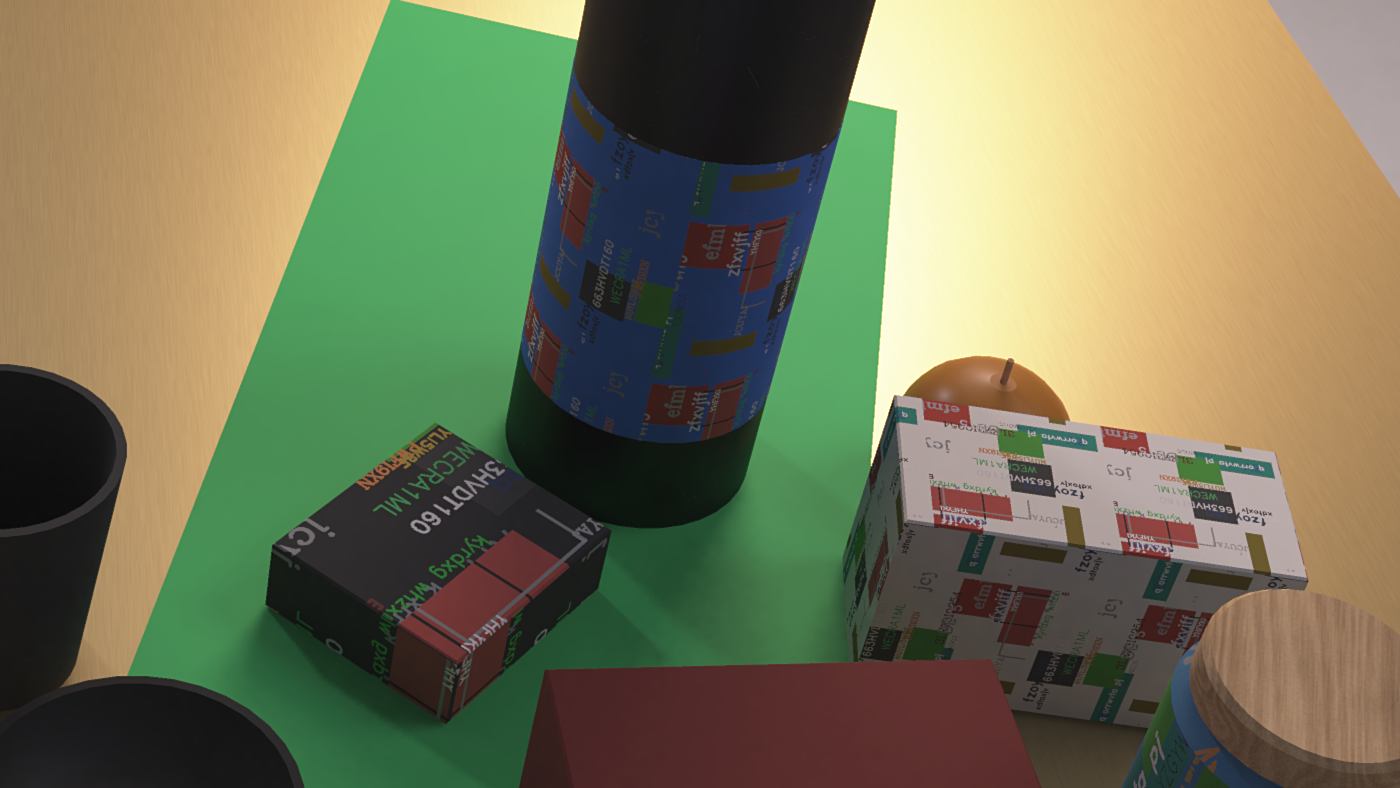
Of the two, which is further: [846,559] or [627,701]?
[846,559]

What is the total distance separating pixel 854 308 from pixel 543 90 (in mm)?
175

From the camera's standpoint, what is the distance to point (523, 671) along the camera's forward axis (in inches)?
31.71

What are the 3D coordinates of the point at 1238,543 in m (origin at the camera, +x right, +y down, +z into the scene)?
(0.172, 0.048, 0.801)

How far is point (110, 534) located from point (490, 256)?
211 millimetres

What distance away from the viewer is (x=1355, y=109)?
2.578 metres

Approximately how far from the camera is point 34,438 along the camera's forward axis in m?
0.755

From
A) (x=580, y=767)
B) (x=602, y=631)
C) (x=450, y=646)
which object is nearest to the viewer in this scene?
(x=580, y=767)

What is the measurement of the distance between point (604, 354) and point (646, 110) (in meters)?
0.095

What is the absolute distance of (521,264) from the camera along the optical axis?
3.172ft

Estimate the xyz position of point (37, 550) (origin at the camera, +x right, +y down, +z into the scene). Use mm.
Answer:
(-185, 44, 702)

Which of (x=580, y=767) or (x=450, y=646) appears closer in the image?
(x=580, y=767)

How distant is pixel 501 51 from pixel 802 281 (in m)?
0.182

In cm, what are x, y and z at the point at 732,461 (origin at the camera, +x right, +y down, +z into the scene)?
(1.1, 2.3, 86.7)

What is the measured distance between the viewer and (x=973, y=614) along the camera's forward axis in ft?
2.641

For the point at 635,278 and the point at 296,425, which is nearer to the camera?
the point at 635,278

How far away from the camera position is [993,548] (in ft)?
2.580

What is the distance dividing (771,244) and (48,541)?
24.3cm

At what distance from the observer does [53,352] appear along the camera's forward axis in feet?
2.882

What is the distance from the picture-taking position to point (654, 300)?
31.62 inches

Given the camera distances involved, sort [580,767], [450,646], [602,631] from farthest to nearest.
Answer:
1. [602,631]
2. [450,646]
3. [580,767]

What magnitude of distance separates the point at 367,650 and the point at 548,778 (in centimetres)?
11.0

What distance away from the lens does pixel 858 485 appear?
90.6 centimetres
